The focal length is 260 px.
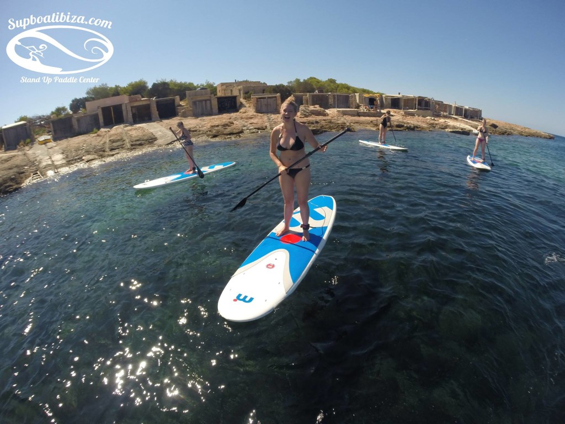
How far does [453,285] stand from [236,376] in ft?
14.4

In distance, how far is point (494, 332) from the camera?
14.0 feet

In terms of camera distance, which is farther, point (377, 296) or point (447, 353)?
point (377, 296)

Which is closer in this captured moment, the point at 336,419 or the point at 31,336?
the point at 336,419

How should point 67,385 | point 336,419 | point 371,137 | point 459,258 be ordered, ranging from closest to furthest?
point 336,419
point 67,385
point 459,258
point 371,137

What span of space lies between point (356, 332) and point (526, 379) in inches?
89.8

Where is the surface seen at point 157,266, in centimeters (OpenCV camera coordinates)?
(-302, 132, 635)

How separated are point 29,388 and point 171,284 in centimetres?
247

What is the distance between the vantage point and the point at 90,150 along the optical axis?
75.3 feet

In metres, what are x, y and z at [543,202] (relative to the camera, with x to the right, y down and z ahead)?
(10.53, -0.39, 10.62)

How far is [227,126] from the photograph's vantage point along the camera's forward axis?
28016mm

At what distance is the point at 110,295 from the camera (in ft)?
18.3

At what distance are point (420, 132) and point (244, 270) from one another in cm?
3084

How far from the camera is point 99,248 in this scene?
759 centimetres

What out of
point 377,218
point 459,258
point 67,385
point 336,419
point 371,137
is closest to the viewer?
point 336,419

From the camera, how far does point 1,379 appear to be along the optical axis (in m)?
4.10

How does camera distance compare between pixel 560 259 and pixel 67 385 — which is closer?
pixel 67 385

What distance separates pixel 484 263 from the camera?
19.7 ft

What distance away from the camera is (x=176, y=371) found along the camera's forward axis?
12.5ft

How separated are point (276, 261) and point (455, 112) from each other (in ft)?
186

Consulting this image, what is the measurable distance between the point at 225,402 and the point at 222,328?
1.18 metres

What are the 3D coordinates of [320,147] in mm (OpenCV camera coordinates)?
(766, -1284, 5254)

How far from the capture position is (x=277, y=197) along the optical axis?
1002 centimetres
